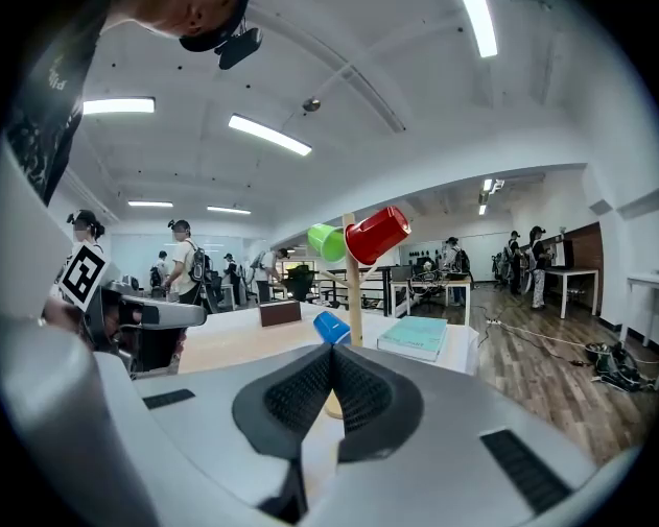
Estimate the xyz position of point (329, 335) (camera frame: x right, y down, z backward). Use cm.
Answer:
(0.0, 13.3, -27.6)

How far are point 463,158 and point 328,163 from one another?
304.8 centimetres

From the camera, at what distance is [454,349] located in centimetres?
34.2

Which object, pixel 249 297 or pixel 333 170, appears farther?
pixel 249 297

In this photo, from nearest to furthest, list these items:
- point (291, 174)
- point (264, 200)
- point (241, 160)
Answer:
point (241, 160) < point (291, 174) < point (264, 200)

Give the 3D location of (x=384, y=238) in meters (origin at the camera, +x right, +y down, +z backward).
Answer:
(0.073, -0.033, -0.201)

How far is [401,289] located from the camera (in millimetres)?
3256

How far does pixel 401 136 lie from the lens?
244.0 centimetres

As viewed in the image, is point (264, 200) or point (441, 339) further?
point (264, 200)

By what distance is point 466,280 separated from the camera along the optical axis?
5.795 ft

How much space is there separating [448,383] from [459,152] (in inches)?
130.52

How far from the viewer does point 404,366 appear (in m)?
0.068

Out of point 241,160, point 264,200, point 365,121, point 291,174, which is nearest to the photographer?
point 365,121

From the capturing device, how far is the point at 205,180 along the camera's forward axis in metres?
3.737

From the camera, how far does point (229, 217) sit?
203.66 inches

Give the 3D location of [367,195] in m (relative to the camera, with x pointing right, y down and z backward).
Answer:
(0.800, -1.455, -3.178)

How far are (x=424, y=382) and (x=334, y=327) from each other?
0.245 meters

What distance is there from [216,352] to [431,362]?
635 mm

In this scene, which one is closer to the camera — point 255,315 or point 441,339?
point 441,339

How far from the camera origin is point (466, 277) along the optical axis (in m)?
1.815

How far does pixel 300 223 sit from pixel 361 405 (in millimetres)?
5050

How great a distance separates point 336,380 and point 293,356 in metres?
0.039

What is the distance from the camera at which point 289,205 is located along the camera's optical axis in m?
5.167
